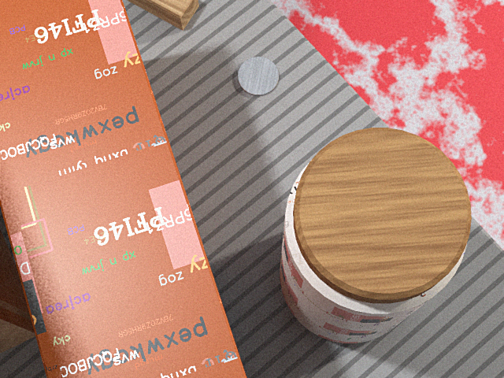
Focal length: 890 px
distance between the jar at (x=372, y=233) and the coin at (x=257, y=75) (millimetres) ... 193
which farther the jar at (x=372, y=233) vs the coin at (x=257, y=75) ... coin
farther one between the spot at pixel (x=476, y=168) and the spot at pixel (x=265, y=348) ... spot at pixel (x=476, y=168)
